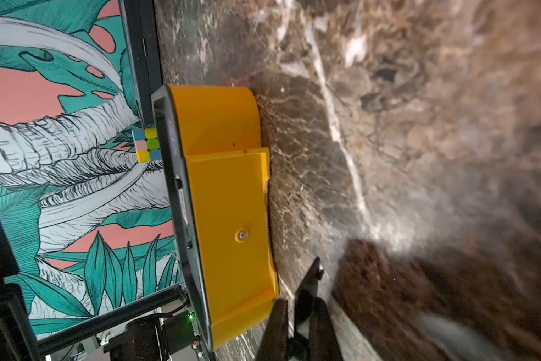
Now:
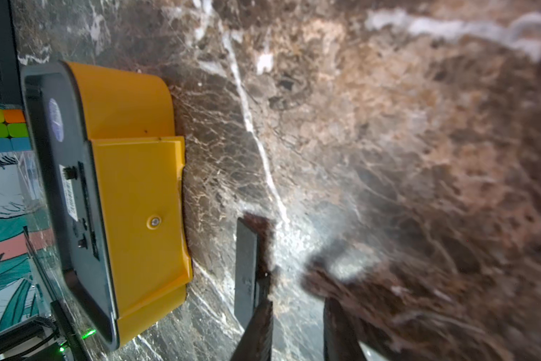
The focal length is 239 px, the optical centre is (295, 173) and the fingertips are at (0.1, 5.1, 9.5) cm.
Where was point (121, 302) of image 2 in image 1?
[212, 310]
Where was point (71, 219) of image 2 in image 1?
[184, 221]
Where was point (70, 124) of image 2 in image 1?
[178, 141]
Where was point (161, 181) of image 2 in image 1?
[248, 194]
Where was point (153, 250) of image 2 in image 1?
[241, 262]
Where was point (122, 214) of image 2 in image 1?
[213, 227]
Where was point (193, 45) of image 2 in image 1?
[275, 48]
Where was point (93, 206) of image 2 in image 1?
[190, 217]
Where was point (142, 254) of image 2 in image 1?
[231, 266]
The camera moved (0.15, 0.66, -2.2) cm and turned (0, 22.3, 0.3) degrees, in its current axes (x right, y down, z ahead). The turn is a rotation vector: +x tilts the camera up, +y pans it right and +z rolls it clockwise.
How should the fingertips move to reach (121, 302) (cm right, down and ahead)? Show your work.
Match in image 1: (212, 310)
Lens distortion: small
With the camera's turn undone = (212, 310) rotated by (0, -22.3, -0.3) degrees = (85, 346)
Parallax in y = 346 - 302 = 44 px
Pixels from centre = 346 - 173 = 173 px
Depth = (focal length · move down - pixels from centre · move ahead) / parallax = (239 · 0.66 - 173 · (-2.2)) / 44 = (157.74 - (-380.6)) / 44 = 538.34 / 44 = 12.2 cm
Right of the camera ≈ -9.0 cm
Down from the camera ≈ 6.1 cm
From the fingertips = (right, down, depth) - fingertips = (-9.0, 6.1, 12.2) - (0.1, 5.1, 9.5) = (-9.1, 1.0, 2.7) cm
Would closing now pinch that exact spot? no
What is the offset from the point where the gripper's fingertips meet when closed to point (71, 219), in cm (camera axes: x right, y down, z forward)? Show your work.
Match in image 1: (184, 221)
Lens distortion: small
With the camera's turn undone = (184, 221) rotated by (0, -22.3, -0.3) degrees = (37, 238)
Parallax in x = 37 - 71 = -34 px
Pixels from centre = 37 - 295 = -258 px
Depth = (focal length · move right - pixels from centre · move ahead) / parallax = (239 · 0.15 - (-258) · (-2.2)) / (-34) = (35.85 - 567.6) / (-34) = -531.75 / (-34) = 15.6 cm
Right of the camera ≈ -14.7 cm
Down from the camera ≈ 2.8 cm
From the fingertips = (right, down, depth) - fingertips = (-14.7, 2.8, 15.6) - (0.1, 5.1, 9.5) = (-14.8, -2.3, 6.1) cm
Would closing now pinch that exact spot? no
